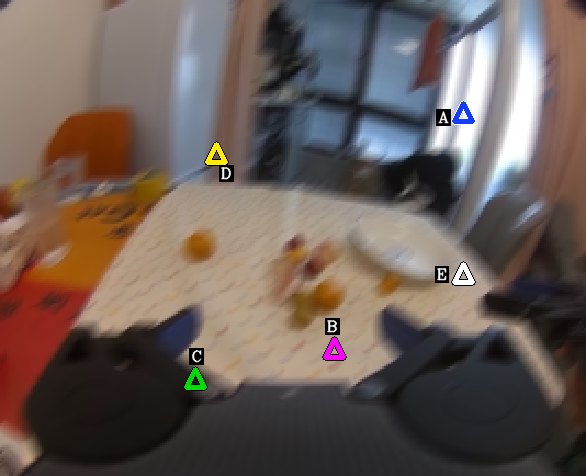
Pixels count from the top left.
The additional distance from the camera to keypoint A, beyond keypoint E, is 106 centimeters.
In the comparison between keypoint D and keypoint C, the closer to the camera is keypoint C.
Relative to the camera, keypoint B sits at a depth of 30 centimeters.
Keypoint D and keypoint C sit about 136 centimeters from each other.
